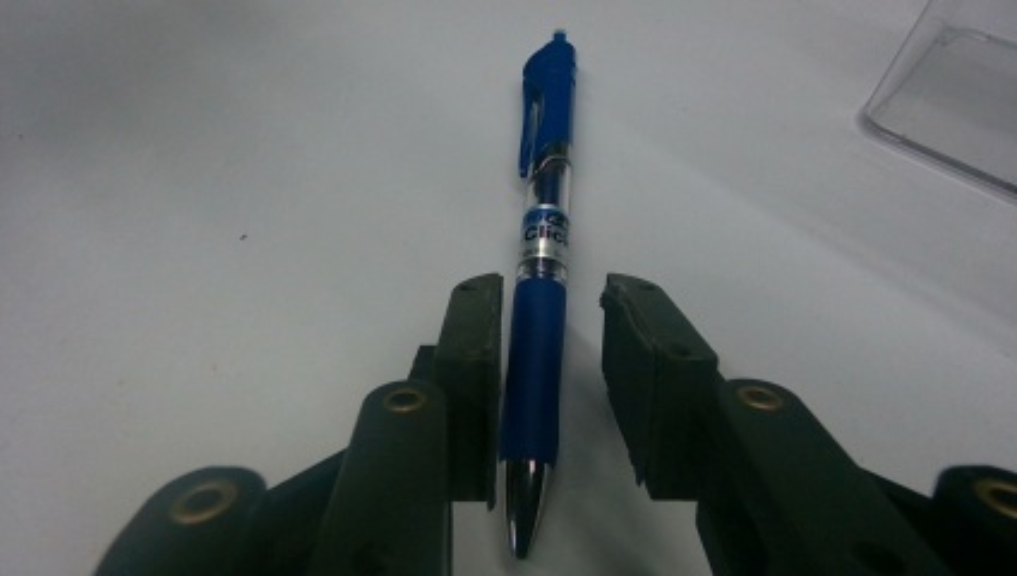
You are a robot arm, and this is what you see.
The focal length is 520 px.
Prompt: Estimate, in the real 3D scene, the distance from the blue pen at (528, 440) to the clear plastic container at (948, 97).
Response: 15 cm.

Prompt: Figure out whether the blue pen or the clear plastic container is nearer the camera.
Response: The blue pen.

